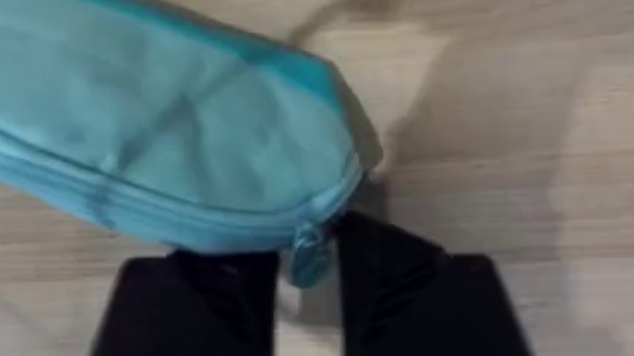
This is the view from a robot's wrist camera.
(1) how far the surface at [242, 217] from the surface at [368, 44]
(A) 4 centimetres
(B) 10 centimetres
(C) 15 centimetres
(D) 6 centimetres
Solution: B
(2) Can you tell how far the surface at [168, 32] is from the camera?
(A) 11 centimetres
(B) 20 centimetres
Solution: B
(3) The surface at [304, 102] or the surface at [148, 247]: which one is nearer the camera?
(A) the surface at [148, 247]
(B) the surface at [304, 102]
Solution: B
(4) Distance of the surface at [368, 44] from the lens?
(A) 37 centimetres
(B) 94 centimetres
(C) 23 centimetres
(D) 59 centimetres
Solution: C
